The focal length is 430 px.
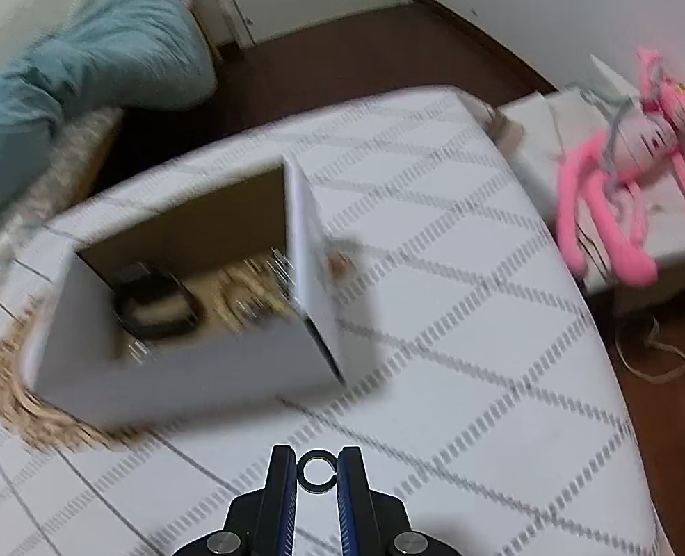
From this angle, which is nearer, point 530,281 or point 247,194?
point 530,281

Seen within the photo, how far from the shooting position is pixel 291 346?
19.3 cm

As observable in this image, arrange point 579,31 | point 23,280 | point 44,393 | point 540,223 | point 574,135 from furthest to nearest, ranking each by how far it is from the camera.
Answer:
1. point 579,31
2. point 574,135
3. point 23,280
4. point 540,223
5. point 44,393

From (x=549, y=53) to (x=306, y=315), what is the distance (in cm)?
115.0

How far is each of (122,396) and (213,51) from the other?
2117 mm

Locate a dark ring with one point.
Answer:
(316, 472)

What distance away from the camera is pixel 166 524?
197mm

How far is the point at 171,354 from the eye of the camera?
0.183 meters

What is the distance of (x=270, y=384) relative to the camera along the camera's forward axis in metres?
0.218

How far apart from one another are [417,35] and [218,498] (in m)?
1.833

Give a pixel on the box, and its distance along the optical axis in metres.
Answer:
[193, 364], 0.193 metres

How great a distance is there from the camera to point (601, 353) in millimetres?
201

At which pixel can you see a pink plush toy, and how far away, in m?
(631, 169), 0.572 m

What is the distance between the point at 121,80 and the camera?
0.791m

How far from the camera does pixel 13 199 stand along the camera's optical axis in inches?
21.27

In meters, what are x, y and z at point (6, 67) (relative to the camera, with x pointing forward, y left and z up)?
(0.554, 0.611, 0.438)

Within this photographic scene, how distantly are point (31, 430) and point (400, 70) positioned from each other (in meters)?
1.489

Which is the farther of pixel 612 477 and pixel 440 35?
pixel 440 35

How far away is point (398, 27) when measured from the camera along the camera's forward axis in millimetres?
1686

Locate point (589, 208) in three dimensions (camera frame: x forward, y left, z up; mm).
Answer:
(559, -365, 117)
